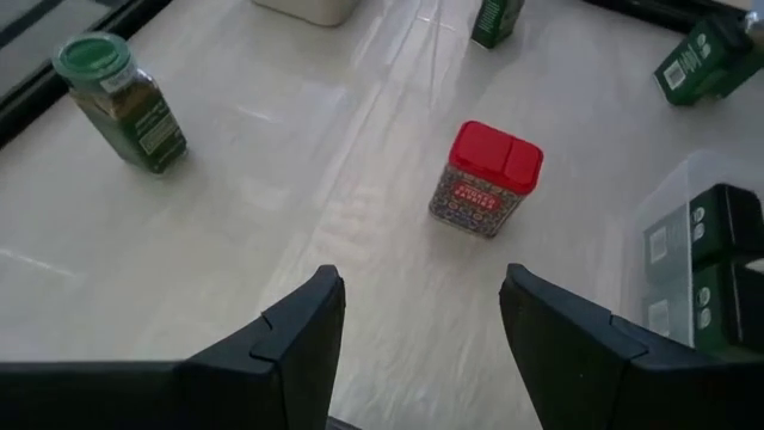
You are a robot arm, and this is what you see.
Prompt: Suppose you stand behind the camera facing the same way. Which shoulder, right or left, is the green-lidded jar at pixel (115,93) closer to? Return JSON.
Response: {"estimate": "left"}

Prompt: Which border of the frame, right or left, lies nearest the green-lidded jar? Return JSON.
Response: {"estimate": "left"}

